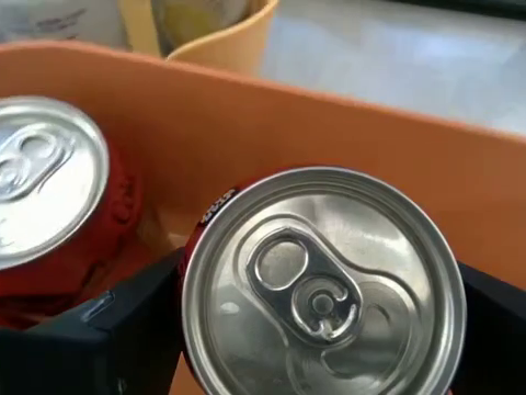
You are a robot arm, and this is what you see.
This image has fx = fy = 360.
which way should the gripper go, right or left, to give the red can seen at (22, 203) more room?
Answer:
Right.
Compared with the silver can seen at (324, 292), which side is the red can seen at (22, 203) on in the image, left or right?
Answer:
Left.
Image question: is the silver can seen at (324, 292) up or down from the red can seen at (22, 203)?
Answer:
Down.
